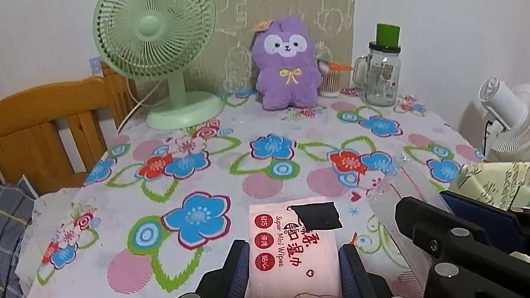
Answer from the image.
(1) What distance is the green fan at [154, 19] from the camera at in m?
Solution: 0.342
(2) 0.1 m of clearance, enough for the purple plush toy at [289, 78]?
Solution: no
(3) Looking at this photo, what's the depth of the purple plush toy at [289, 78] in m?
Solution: 0.540
